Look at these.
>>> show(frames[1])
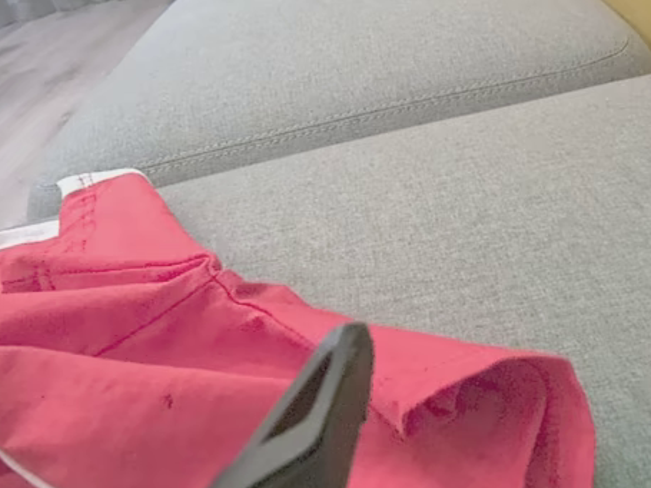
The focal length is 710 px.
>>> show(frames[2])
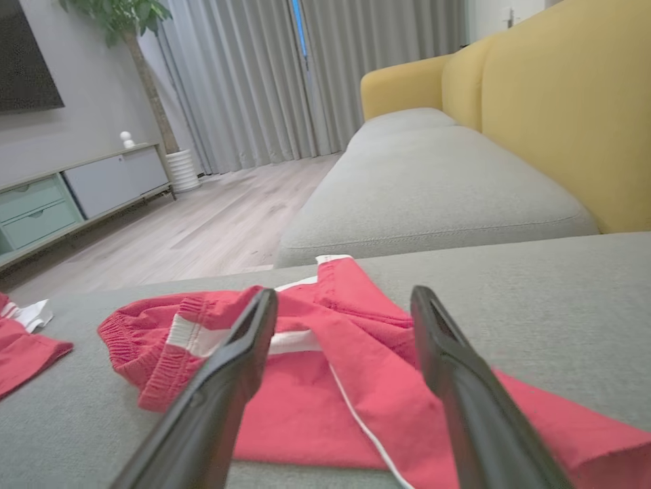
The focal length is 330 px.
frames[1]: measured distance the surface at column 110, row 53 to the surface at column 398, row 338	265 cm
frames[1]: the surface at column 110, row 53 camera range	266 cm
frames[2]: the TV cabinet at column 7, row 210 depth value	176 cm
